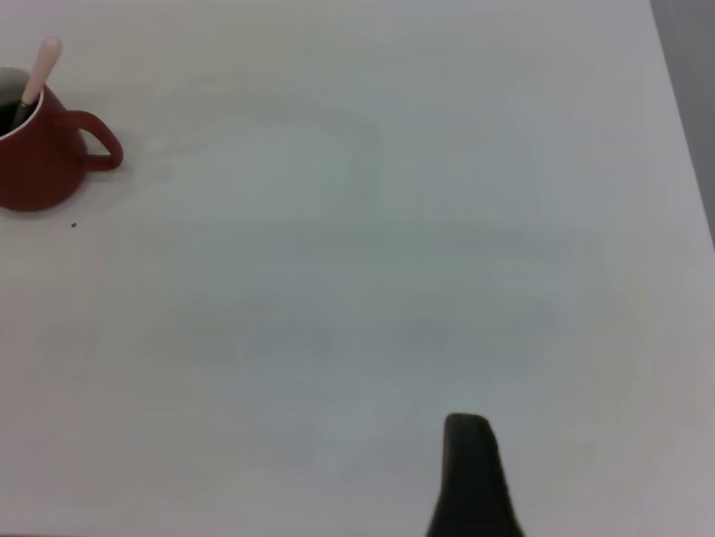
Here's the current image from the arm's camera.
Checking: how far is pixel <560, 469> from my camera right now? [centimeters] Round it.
Roughly 47 cm from the viewpoint.
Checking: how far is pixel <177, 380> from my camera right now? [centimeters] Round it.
Roughly 50 cm from the viewpoint.
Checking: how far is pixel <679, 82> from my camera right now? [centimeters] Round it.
Roughly 76 cm from the viewpoint.
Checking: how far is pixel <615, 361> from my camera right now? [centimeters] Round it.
Roughly 51 cm from the viewpoint.
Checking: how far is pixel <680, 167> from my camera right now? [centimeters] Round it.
Roughly 61 cm from the viewpoint.
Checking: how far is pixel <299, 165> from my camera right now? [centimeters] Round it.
Roughly 61 cm from the viewpoint.
